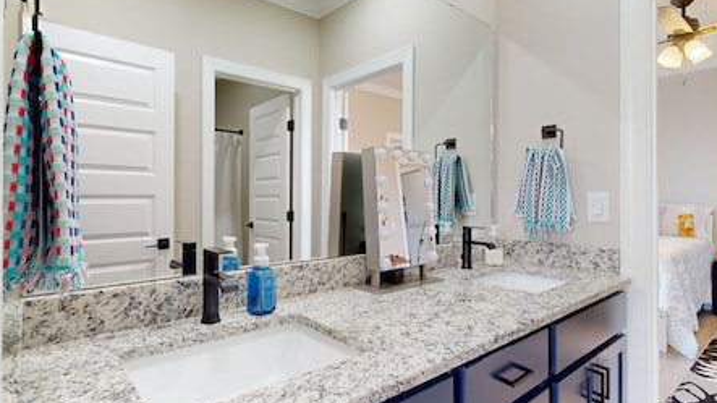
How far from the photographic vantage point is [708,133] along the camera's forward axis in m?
4.55

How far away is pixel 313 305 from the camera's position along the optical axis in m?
1.14

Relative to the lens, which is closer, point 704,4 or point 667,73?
point 704,4

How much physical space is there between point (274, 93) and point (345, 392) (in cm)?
92

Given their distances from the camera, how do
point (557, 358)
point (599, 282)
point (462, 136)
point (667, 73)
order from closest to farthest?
1. point (557, 358)
2. point (599, 282)
3. point (462, 136)
4. point (667, 73)

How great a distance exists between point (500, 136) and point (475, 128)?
0.46ft

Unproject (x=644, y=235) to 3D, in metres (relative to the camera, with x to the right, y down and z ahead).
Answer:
(1.06, 0.13, 1.63)

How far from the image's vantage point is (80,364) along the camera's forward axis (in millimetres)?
698

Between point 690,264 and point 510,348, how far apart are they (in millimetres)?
3475

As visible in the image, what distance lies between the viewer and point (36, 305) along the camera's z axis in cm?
77

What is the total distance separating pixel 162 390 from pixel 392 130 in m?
1.19

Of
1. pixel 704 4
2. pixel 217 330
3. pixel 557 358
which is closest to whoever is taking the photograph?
pixel 217 330

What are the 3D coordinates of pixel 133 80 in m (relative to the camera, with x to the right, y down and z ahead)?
(-0.56, -0.30, 0.94)

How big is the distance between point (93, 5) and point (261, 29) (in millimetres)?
466

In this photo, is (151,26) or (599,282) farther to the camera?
(599,282)

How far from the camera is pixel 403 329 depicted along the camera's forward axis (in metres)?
0.96

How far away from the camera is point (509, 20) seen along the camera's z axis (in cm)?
197

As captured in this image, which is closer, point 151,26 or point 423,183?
point 151,26

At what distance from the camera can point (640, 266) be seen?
1637mm

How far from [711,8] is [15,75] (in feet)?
14.7

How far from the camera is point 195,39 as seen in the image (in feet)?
3.46

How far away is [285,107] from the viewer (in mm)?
1296

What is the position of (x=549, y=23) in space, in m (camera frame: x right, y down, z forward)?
(0.82, -0.78, 1.84)
